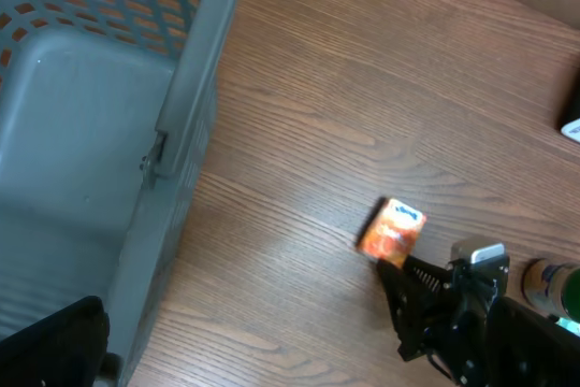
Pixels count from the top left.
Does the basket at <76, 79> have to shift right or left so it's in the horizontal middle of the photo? right
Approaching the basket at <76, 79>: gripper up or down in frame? up
